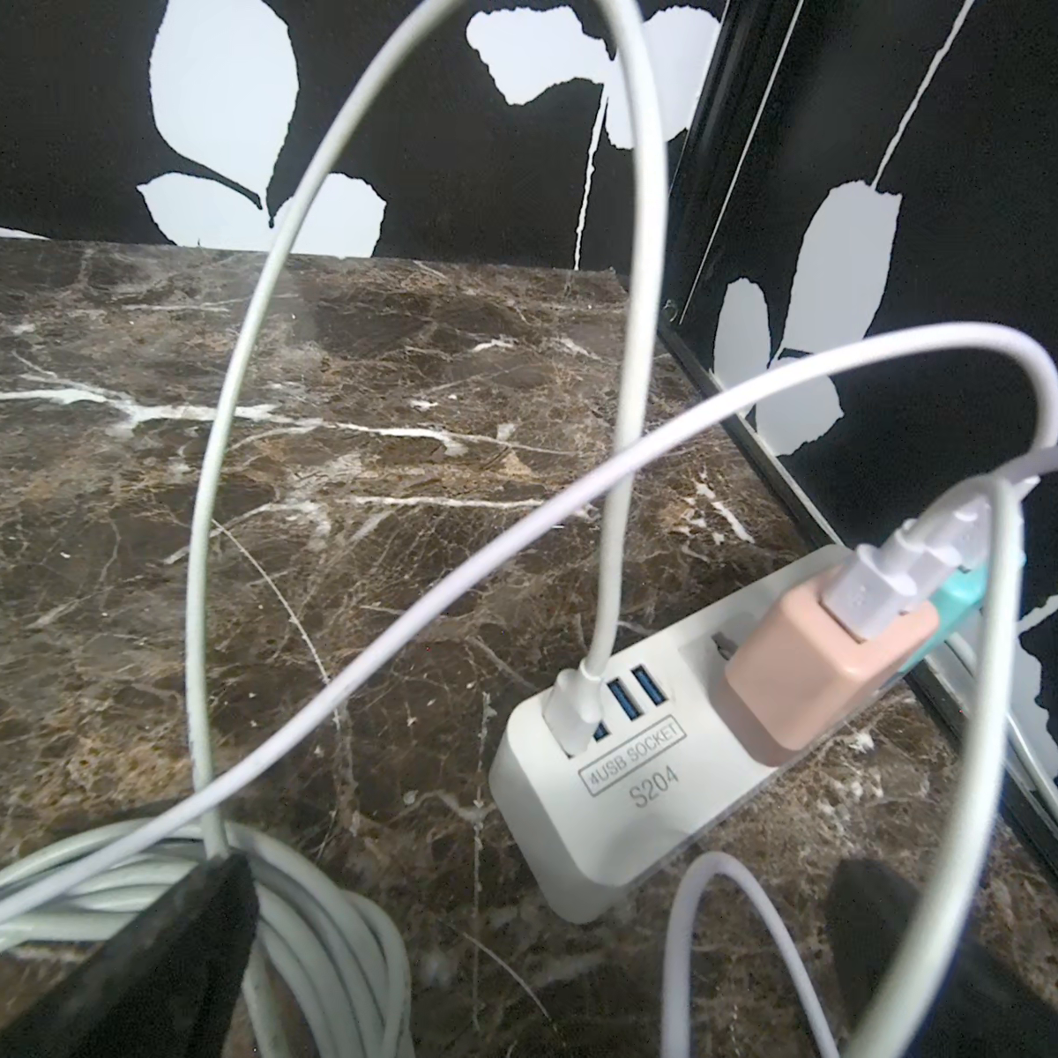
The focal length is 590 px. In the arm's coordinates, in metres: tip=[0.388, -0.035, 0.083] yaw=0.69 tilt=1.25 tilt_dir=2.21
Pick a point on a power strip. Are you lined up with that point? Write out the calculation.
Power strip: at (603, 809)
Spot straight below the gripper: (490, 980)
Gap right in the image ≈ 0.023 m
Gap up in the image ≈ 0.029 m
Image right, in the arm's axes = (cos(yaw), sin(yaw)) = (cos(0.69), sin(0.69)) = (0.771, 0.637)
Image up, in the arm's axes = (-sin(yaw), cos(yaw)) = (-0.637, 0.771)
Move = gap right × image right + gap up × image up = 0.023 × (0.771, 0.637) + 0.029 × (-0.637, 0.771) = (-0.001, 0.037) m
Target = tip + move = (0.388, -0.035) + (-0.001, 0.037) = (0.387, 0.002) m
Distance to move = √((-0.001)² + 0.037²) = 0.037 m
Lined up (within 0.02 m)? 0.037 ≥ 0.02, so no
